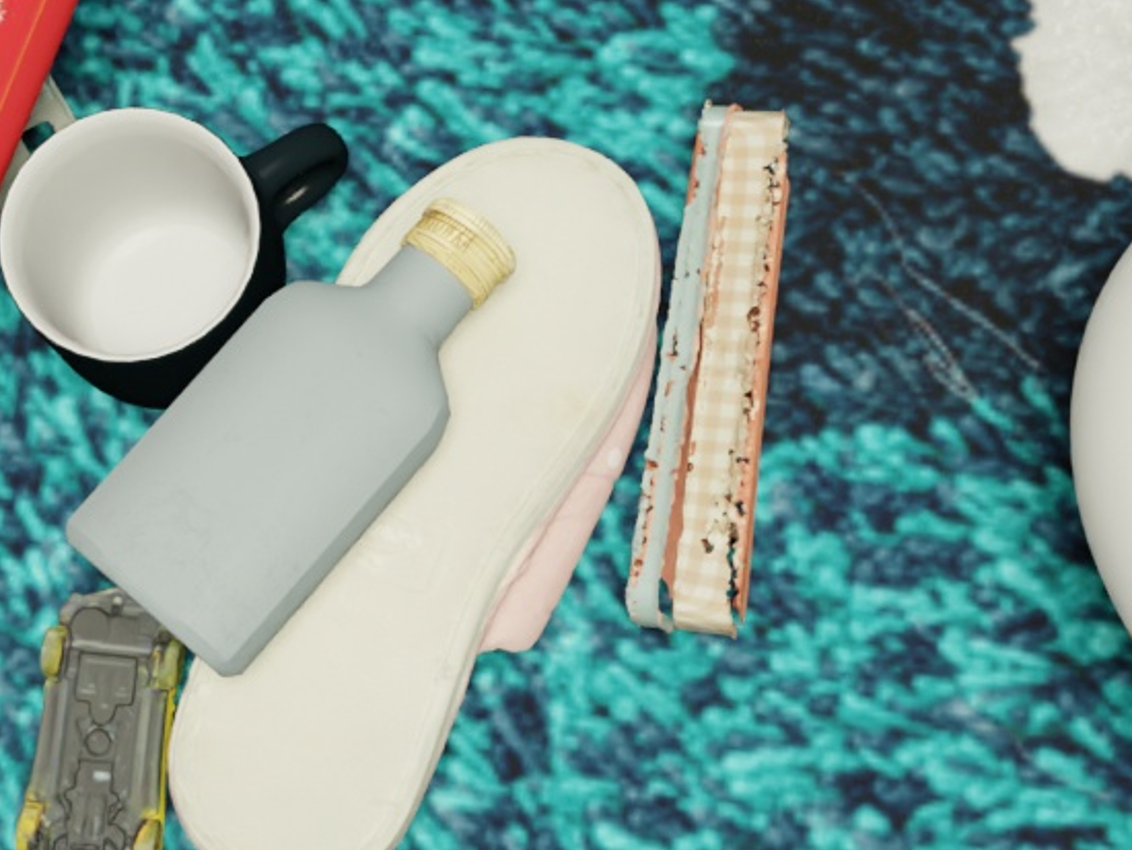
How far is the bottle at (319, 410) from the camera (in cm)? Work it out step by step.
Opposite edges: (486, 219), (144, 610)
Real size ≈ 16.4 cm
Size in pixels = √((486 - 144)² + (610 - 219)²) = 519 px
Focal length ≈ 1890 px
Distance from the camera = focal length × real size / size in pixels = 1890 × 16.4 / 519 = 59.7 cm
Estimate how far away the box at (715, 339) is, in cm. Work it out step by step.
Opposite edges: (739, 108), (681, 630)
Real size ≈ 17.9 cm
Size in pixels = √((739 - 681)² + (630 - 108)²) = 525 px
Distance from the camera = focal length × real size / size in pixels = 1890 × 17.9 / 525 = 64.4 cm
